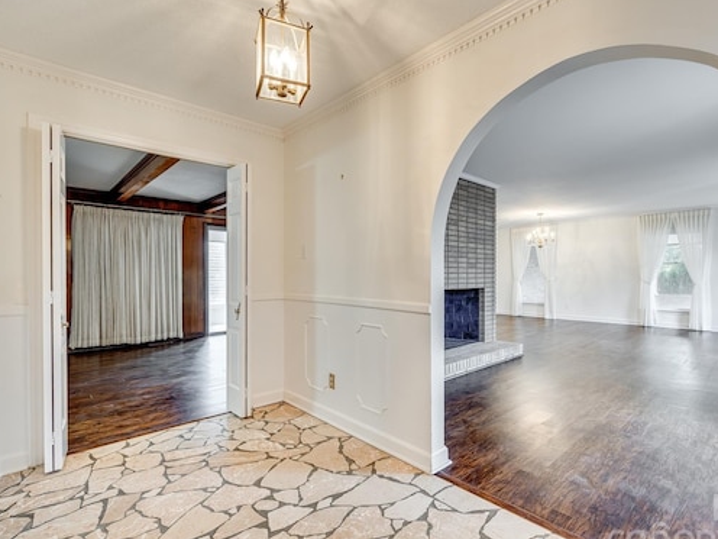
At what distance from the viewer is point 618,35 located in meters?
1.59

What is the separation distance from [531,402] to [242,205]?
327cm

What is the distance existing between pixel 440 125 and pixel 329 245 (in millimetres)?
1380

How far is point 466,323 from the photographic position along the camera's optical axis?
19.1ft

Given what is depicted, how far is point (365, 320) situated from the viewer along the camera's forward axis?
294 cm

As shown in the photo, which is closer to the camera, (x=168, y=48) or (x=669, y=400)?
(x=168, y=48)

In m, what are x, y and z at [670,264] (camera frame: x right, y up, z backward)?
(7.00, 0.12, -7.93)

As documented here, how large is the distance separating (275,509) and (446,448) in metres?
1.11

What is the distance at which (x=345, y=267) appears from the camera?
314 centimetres

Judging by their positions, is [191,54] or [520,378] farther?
[520,378]

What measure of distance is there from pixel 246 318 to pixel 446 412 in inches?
78.4

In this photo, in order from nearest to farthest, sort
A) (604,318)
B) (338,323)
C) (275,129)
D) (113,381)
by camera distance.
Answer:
1. (338,323)
2. (275,129)
3. (113,381)
4. (604,318)

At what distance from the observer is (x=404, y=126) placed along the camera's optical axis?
2638 millimetres

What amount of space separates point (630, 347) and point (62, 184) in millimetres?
7447

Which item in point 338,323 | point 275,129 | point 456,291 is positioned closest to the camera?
point 338,323

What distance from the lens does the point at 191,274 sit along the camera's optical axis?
25.9 ft

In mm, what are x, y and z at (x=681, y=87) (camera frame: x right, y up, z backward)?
(2431, 1370, -2665)

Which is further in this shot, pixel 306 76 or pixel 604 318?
pixel 604 318

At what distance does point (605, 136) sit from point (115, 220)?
24.2ft

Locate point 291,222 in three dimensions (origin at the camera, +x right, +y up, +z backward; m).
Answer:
(-0.61, 0.45, -3.76)

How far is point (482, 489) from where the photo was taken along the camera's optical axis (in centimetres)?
219

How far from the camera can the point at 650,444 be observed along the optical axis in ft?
8.59

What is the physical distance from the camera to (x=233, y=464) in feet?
8.72
